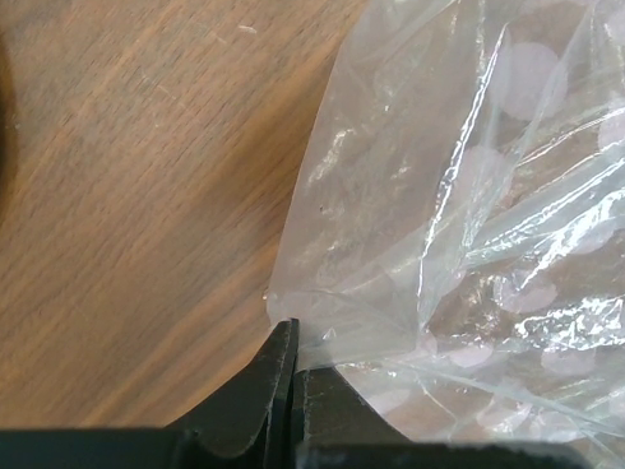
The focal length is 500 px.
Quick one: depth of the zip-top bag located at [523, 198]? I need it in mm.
191mm
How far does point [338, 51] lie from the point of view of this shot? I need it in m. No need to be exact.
0.19m
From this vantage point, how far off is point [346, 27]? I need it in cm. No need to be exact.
18cm
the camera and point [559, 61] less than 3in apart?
no
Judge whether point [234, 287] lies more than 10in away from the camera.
no
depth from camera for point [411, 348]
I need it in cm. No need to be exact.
20cm
